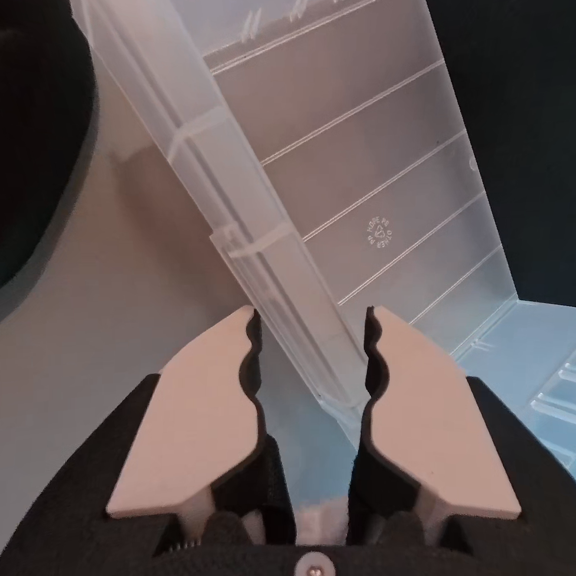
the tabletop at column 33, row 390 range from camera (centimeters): 12.5
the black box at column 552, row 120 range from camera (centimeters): 15.7
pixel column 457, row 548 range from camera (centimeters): 5.2
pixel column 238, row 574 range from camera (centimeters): 4.5
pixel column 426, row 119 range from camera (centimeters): 18.4
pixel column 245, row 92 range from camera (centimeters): 15.0
